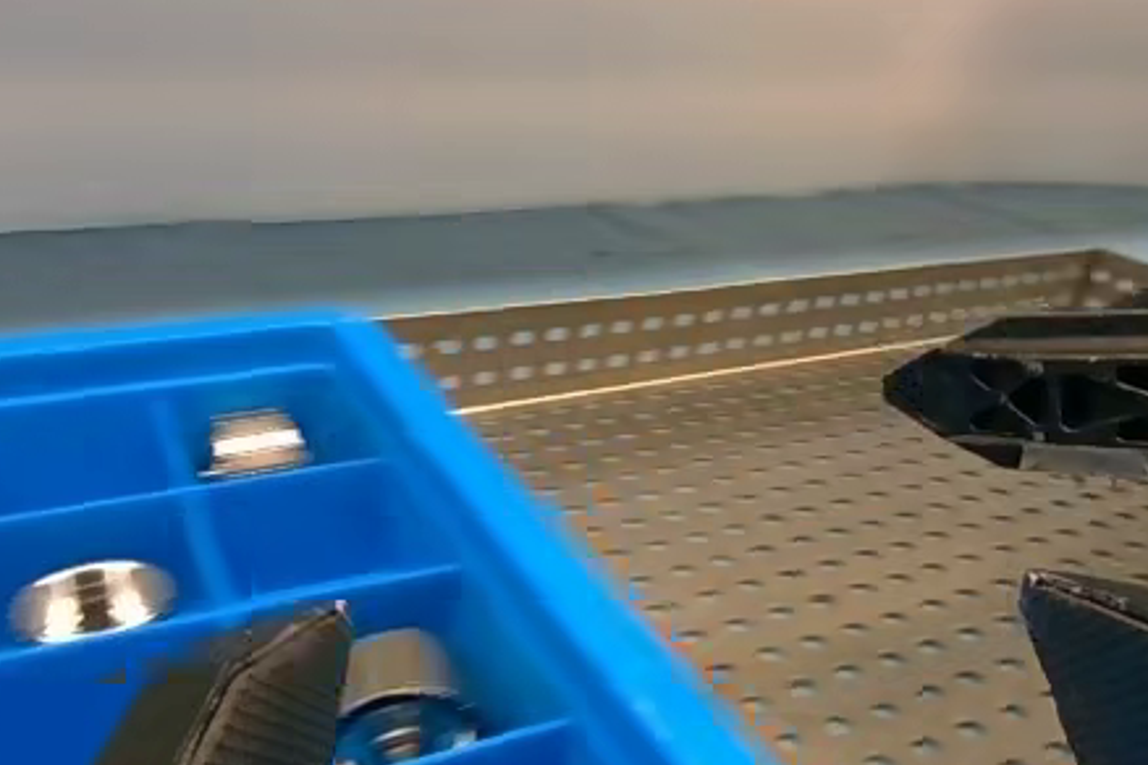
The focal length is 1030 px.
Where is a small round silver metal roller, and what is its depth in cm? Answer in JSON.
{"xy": [95, 598], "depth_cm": 21.8}
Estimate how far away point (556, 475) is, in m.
0.346
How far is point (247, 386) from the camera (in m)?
0.286
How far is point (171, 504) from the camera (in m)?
0.235
